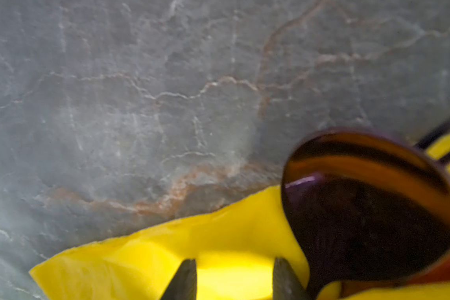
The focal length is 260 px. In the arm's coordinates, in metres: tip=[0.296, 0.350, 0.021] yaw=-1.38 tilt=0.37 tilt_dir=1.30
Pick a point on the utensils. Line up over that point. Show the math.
Utensils: pixel (384, 207)
Going straight down, the gripper lands at: (234, 265)
Gap right in the picture ≈ 0.044 m
Gap up in the picture ≈ 0.033 m
Picture right, in the arm's axes = (cos(yaw), sin(yaw)) = (cos(-1.38), sin(-1.38)) = (0.190, -0.982)
Picture up, in the arm's axes = (-sin(yaw), cos(yaw)) = (0.982, 0.190)
Move = gap right × picture right + gap up × picture up = 0.044 × (0.190, -0.982) + 0.033 × (0.982, 0.190) = (0.041, -0.037) m
Goal = tip + move = (0.296, 0.350) + (0.041, -0.037) = (0.337, 0.313) m
Distance to move = √(0.041² + (-0.037)²) = 0.055 m
Lined up before moving (within 0.02 m)? 0.055 ≥ 0.02, so no
